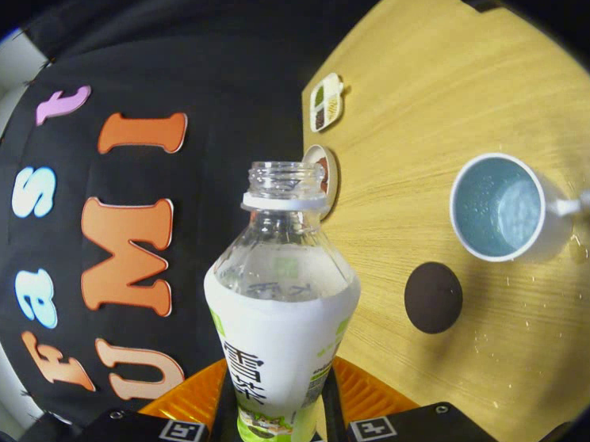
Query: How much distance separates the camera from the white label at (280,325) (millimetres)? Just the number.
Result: 72
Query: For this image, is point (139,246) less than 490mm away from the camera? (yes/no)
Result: no
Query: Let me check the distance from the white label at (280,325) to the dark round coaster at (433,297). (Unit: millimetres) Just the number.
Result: 307
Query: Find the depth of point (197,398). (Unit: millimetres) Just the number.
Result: 81
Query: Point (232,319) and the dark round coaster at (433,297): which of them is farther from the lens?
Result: dark round coaster at (433,297)
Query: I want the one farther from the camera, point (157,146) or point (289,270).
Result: point (157,146)
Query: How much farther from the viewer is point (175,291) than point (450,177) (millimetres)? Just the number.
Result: 343
